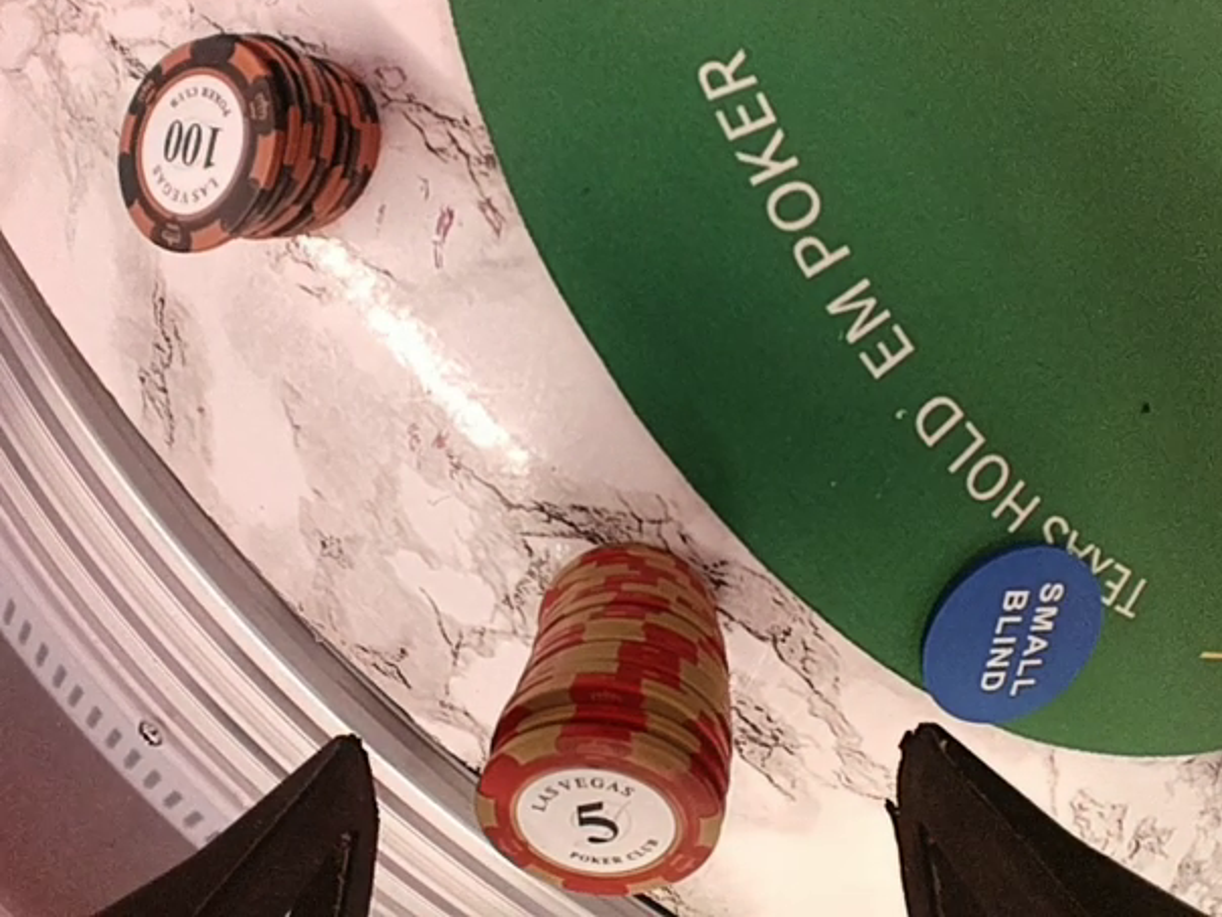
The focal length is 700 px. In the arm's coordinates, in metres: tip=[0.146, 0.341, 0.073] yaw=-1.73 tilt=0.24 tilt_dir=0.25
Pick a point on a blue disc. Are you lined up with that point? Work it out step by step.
Blue disc: at (1014, 634)
Spot straight below the gripper: (638, 776)
Gap right in the picture ≈ 0.083 m
Gap up in the picture ≈ -0.009 m (measured in the arm's xy plane; from this camera angle, the point appears above the landing spot)
Picture right, in the arm's axes = (cos(yaw), sin(yaw)) = (cos(-1.73), sin(-1.73)) = (-0.159, -0.987)
Picture up, in the arm's axes = (-sin(yaw), cos(yaw)) = (0.987, -0.159)
Move = gap right × picture right + gap up × picture up = 0.083 × (-0.159, -0.987) + (-0.009) × (0.987, -0.159) = (-0.022, -0.080) m
Goal = tip + move = (0.146, 0.341) + (-0.022, -0.080) = (0.124, 0.261) m
Length of the move = √((-0.022)² + (-0.080)²) = 0.083 m
Lined up (within 0.02 m)? 0.083 ≥ 0.02, so no
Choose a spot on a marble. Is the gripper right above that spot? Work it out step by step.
Marble: at (379, 395)
Spot straight below the gripper: (638, 776)
Gap right in the picture ≈ -0.062 m
Gap up in the picture ≈ 0.045 m
Picture right, in the arm's axes = (cos(yaw), sin(yaw)) = (cos(-1.73), sin(-1.73)) = (-0.159, -0.987)
Picture up, in the arm's axes = (-sin(yaw), cos(yaw)) = (0.987, -0.159)
Move = gap right × picture right + gap up × picture up = -0.062 × (-0.159, -0.987) + 0.045 × (0.987, -0.159) = (0.054, 0.054) m
Goal = tip + move = (0.146, 0.341) + (0.054, 0.054) = (0.200, 0.395) m
Length of the move = √(0.054² + 0.054²) = 0.076 m
Lined up (within 0.02 m)? 0.076 ≥ 0.02, so no
